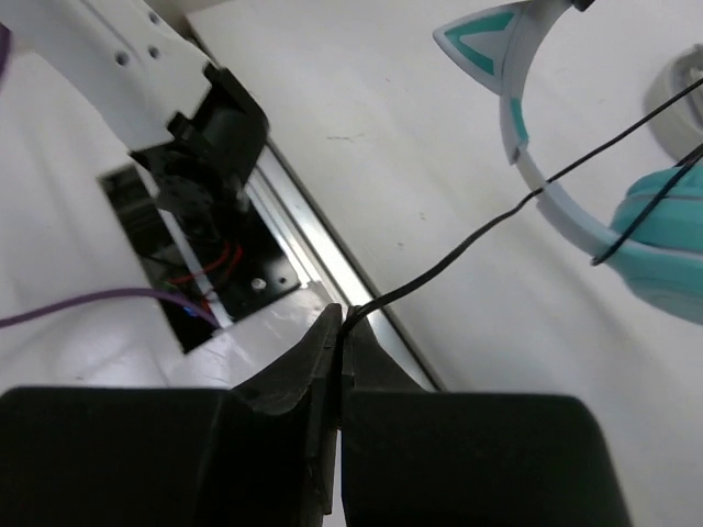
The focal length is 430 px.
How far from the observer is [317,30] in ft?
1.761

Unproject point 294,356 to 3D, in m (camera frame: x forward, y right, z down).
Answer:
(0.097, -0.015, 0.022)

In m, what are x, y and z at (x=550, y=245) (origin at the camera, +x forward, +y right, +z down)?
(0.431, 0.190, -0.015)

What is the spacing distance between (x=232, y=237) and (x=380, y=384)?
0.331m

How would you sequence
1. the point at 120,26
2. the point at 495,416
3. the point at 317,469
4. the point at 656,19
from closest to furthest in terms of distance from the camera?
the point at 495,416, the point at 317,469, the point at 120,26, the point at 656,19

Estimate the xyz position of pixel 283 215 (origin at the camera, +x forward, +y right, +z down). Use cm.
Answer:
(42.7, -7.6, -4.4)

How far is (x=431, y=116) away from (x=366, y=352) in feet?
1.446

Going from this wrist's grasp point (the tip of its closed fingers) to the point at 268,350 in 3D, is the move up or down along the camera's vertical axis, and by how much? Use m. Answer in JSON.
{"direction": "down", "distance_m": 0.056}

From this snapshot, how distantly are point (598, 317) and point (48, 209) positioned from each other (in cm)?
52.4

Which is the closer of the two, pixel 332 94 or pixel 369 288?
pixel 369 288

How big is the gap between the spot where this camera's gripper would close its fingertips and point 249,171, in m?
0.186

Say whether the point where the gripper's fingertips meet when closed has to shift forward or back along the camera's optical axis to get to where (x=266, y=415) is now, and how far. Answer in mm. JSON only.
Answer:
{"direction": "back", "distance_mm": 107}

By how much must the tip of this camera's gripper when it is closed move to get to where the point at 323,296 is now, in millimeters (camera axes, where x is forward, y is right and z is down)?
(229, -27, 13)

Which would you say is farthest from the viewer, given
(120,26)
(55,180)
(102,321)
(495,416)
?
(55,180)

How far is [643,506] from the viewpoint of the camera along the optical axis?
33.4 centimetres

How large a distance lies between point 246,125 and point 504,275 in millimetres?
269

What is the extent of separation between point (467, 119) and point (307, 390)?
475mm

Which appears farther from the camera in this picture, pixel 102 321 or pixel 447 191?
pixel 447 191

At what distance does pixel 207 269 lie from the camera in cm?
37.7

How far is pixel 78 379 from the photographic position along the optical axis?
1.109 feet

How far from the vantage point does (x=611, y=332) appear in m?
0.396

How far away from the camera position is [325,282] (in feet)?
1.288

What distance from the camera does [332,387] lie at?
0.085m

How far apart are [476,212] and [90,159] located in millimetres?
391

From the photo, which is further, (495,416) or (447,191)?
(447,191)

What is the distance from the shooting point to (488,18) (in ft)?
0.672

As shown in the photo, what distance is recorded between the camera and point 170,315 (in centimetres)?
36.7
